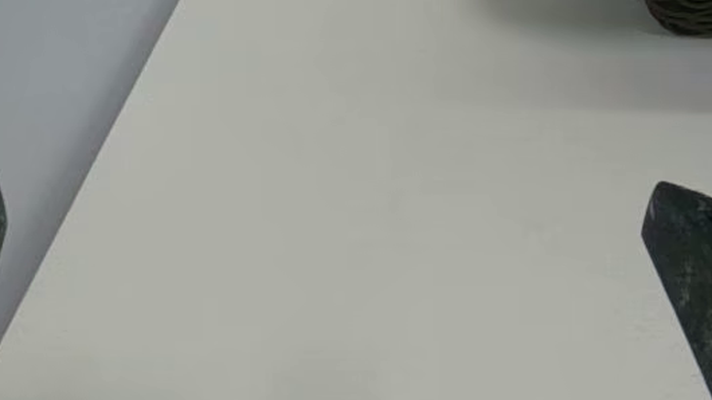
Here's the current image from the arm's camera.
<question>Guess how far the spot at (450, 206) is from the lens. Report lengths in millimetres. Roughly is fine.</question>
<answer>368 millimeters</answer>
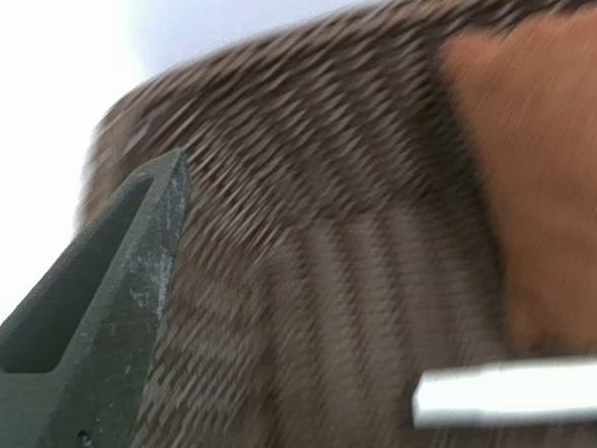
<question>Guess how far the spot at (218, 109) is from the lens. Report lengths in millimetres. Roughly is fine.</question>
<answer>285 millimeters</answer>
